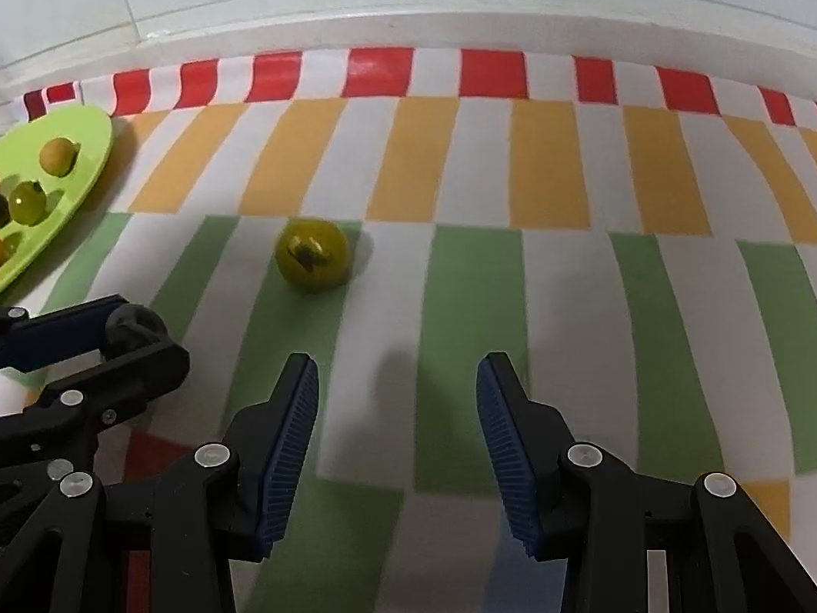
### Excluding the object nearer the right edge of the view, which one remains, the yellow-green fruit at (311,248) or the green tomato at (28,204)?
Options: the yellow-green fruit | the green tomato
the green tomato

### If this camera image were flipped horizontally twice, which side of the green tomato at (28,204) would the yellow-green fruit at (311,248) be on: right or left?
Options: left | right
right

